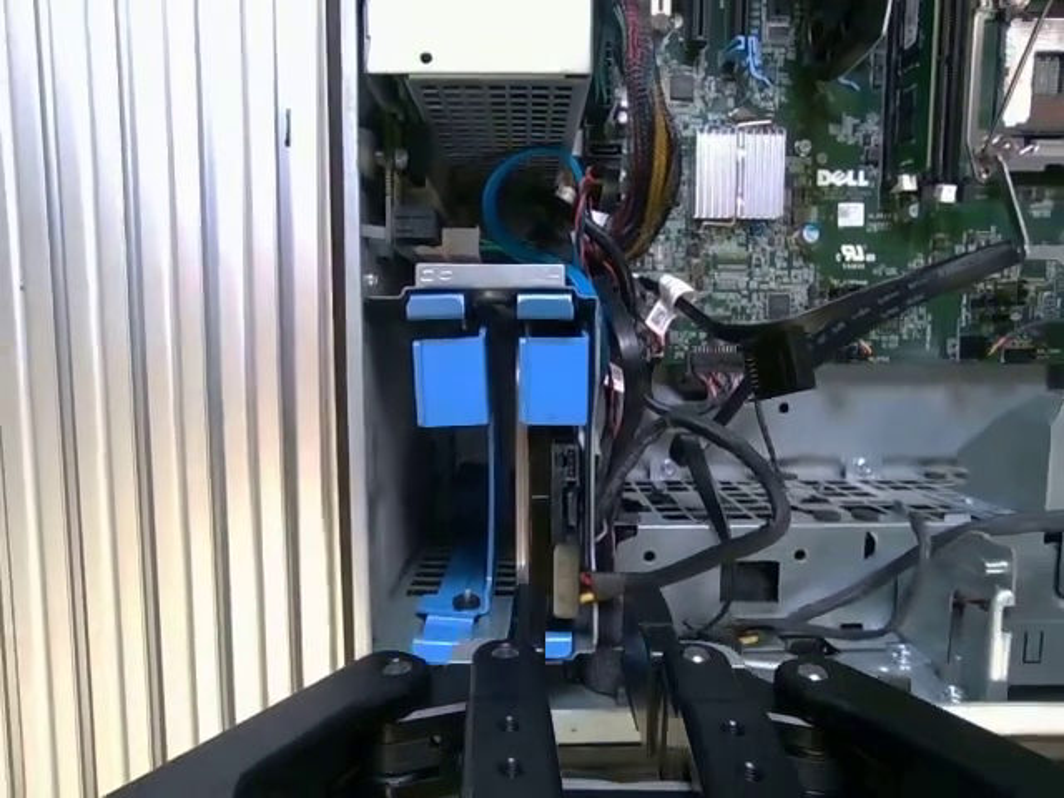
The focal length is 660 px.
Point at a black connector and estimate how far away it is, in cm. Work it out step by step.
Pixel: (777, 358)
Opposite edges: (745, 369), (811, 354)
Apparent size = √((811 − 745)² + (369 − 354)²) = 68 px
True size ≈ 1.4 cm
Distance = focal length × true size ÷ apparent size = 660 × 1.4 ÷ 68 = 13.6 cm
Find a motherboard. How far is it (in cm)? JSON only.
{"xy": [828, 223], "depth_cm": 32.6}
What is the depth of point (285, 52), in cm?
33.4
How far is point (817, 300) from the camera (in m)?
0.329
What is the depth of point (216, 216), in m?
0.339
